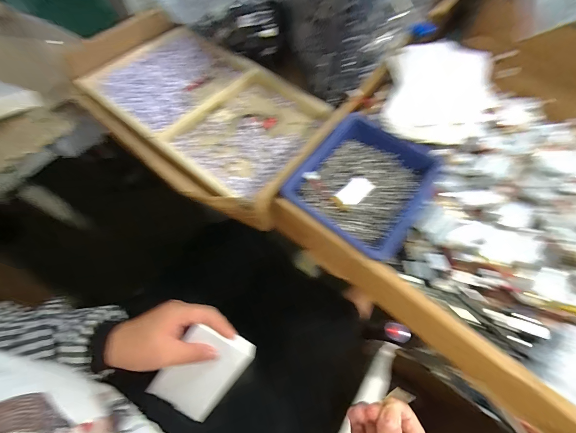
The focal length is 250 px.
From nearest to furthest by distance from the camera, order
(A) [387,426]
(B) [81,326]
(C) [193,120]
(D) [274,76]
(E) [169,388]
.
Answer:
(A) [387,426]
(B) [81,326]
(E) [169,388]
(C) [193,120]
(D) [274,76]

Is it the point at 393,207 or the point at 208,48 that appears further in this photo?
the point at 208,48

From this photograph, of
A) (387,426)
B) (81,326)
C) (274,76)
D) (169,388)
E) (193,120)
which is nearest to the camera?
(387,426)

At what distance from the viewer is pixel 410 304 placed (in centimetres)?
23.8

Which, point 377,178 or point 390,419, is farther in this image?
point 377,178

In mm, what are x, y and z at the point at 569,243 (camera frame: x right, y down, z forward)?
(287, 28, 258)

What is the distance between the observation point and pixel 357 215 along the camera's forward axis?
0.894ft

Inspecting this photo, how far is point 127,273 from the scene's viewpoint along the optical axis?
564mm

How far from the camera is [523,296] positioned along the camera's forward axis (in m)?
0.257

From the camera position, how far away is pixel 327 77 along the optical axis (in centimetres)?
33.8

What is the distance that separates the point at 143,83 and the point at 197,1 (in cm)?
13.8

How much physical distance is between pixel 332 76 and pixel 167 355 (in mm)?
382

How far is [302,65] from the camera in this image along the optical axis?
35.5cm

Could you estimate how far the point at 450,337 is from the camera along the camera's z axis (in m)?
0.230

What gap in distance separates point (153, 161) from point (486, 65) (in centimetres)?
45.8

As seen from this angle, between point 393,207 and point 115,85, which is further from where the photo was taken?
point 115,85

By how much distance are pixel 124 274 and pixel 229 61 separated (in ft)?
1.606

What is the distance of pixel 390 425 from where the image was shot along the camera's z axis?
0.210 meters

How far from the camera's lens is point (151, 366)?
25.9 cm

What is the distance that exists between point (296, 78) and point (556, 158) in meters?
0.332

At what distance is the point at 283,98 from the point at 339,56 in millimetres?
102

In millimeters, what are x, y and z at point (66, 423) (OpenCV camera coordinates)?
(-160, 150, 183)

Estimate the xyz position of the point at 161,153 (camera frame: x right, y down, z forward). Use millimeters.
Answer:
(-156, -77, 312)
